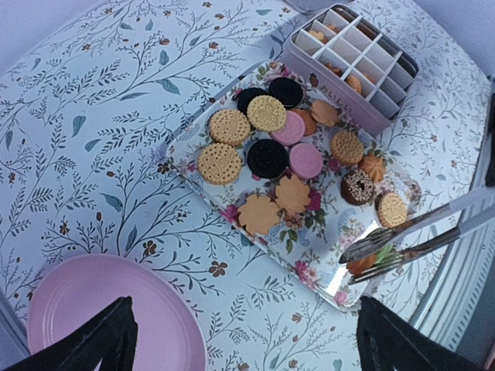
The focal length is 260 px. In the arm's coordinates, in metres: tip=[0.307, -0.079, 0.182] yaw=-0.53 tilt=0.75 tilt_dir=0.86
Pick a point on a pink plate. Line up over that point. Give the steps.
Pink plate: pixel (87, 282)
Spot straight below the gripper: (217, 280)
Offset right in the picture ≈ -0.140 m
Offset up in the picture ≈ -0.011 m
Picture right, in the arm's axes = (cos(yaw), sin(yaw)) = (cos(-0.53), sin(-0.53)) = (0.863, -0.506)
Picture up, in the arm's axes = (-sin(yaw), cos(yaw)) = (0.506, 0.863)
Move = offset right · picture right + offset up · picture up = -0.140 · (0.863, -0.506) + (-0.011) · (0.506, 0.863) = (-0.126, 0.061) m
Goal = tip + move = (0.307, -0.079) + (-0.126, 0.061) = (0.181, -0.018) m
Distance to move = √((-0.126)² + 0.061²) = 0.140 m
Lined up already (within 0.02 m)? 0.140 ≥ 0.02, so no
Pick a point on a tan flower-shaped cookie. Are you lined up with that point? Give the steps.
Tan flower-shaped cookie: pixel (258, 216)
Spot straight below the gripper: (217, 280)
Offset right in the picture ≈ 0.040 m
Offset up in the picture ≈ 0.068 m
Picture right, in the arm's axes = (cos(yaw), sin(yaw)) = (cos(-0.53), sin(-0.53)) = (0.863, -0.506)
Picture up, in the arm's axes = (-sin(yaw), cos(yaw)) = (0.506, 0.863)
Move = offset right · picture right + offset up · picture up = 0.040 · (0.863, -0.506) + 0.068 · (0.506, 0.863) = (0.069, 0.038) m
Goal = tip + move = (0.307, -0.079) + (0.069, 0.038) = (0.376, -0.041) m
Distance to move = √(0.069² + 0.038²) = 0.079 m
Lined up (within 0.02 m)? 0.079 ≥ 0.02, so no
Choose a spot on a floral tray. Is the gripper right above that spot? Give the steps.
Floral tray: pixel (308, 241)
Spot straight below the gripper: (217, 280)
Offset right in the picture ≈ 0.101 m
Offset up in the picture ≈ 0.042 m
Picture right, in the arm's axes = (cos(yaw), sin(yaw)) = (cos(-0.53), sin(-0.53)) = (0.863, -0.506)
Picture up, in the arm's axes = (-sin(yaw), cos(yaw)) = (0.506, 0.863)
Move = offset right · picture right + offset up · picture up = 0.101 · (0.863, -0.506) + 0.042 · (0.506, 0.863) = (0.108, -0.015) m
Goal = tip + move = (0.307, -0.079) + (0.108, -0.015) = (0.415, -0.094) m
Distance to move = √(0.108² + (-0.015)²) = 0.109 m
Lined up (within 0.02 m)? 0.109 ≥ 0.02, so no
